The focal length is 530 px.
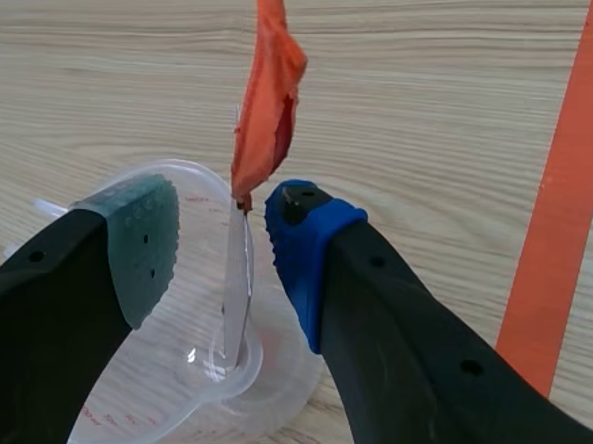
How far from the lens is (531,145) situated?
222 mm

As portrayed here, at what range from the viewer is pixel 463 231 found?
220 mm

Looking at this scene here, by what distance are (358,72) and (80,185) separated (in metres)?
0.190

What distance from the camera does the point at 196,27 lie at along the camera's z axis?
13.70 inches

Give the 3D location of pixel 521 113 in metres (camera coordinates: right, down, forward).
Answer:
(0.097, -0.047, 0.229)

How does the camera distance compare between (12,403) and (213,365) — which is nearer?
(12,403)

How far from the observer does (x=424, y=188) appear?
0.234m

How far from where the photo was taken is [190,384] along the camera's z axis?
9.64 inches

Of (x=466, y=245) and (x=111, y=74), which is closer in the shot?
(x=466, y=245)

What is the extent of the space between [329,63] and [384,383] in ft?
0.771

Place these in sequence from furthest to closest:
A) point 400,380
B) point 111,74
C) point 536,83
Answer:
point 111,74 > point 536,83 > point 400,380

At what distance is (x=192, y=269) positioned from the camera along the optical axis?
0.271 meters

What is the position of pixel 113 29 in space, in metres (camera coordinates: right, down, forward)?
(-0.141, -0.148, 0.392)

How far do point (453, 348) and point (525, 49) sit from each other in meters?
0.212

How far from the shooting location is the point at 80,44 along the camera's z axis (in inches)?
15.84

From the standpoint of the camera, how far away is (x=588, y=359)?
18.6cm

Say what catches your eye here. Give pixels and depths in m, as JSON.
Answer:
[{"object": "orange strip", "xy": [272, 91], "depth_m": 0.060}]

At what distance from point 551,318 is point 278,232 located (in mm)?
130
